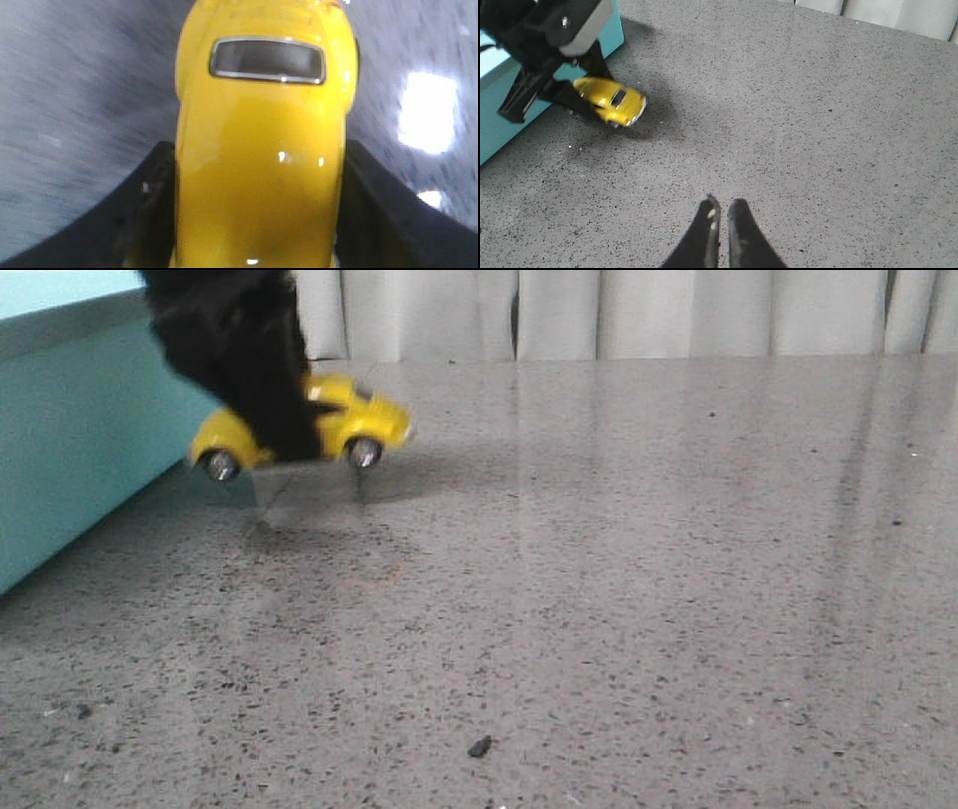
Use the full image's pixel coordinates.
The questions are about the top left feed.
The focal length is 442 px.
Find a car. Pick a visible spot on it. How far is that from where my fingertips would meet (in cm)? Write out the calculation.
Where the fingertips would meet: pixel (254, 195), depth ~ 11.6 cm
Car: pixel (260, 143), depth ~ 9.2 cm
Forward = object depth - fingertip depth = 9.2 - 11.6 = -2.4 cm
Right of the fingertips ~ 0.1 cm
Down from the fingertips ~ -1.8 cm
Total distance = sqrt(forward**2 + right**2 + down**2) = sqrt((-2.4)**2 + 0.1**2 + (-1.8)**2) = 3.0 cm
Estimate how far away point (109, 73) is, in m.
0.17
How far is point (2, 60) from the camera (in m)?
0.18
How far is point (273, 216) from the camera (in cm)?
9.2
